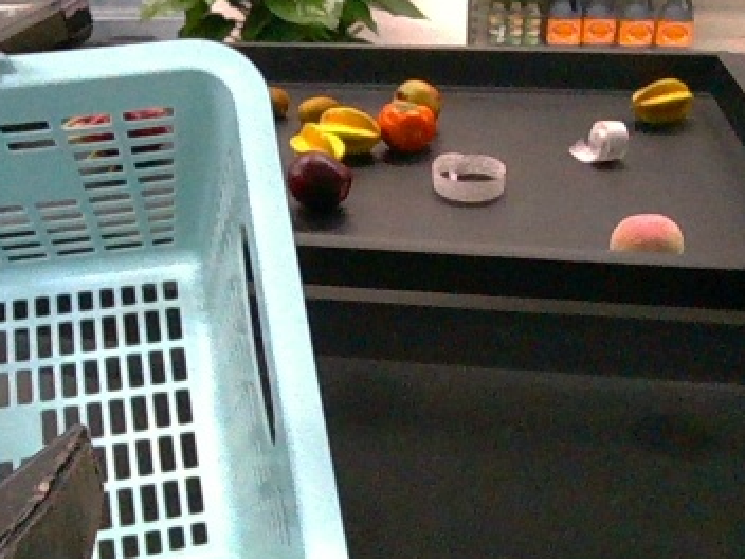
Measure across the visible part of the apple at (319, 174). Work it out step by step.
True size ≈ 7.4 cm
Opposite edges: (304, 206), (329, 156)
Size in the image = sqrt((329 - 304)^2 + (206 - 156)^2) = 56 px
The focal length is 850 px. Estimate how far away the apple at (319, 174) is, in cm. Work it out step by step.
Distance = focal length * true size / size in the image = 850 * 7.4 / 56 = 112.3 cm
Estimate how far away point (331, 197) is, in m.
1.130
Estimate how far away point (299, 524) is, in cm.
32.3
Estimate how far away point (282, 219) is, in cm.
35.8
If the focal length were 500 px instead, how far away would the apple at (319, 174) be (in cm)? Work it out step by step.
Distance = focal length * true size / size in the image = 500 * 7.4 / 56 = 66.1 cm
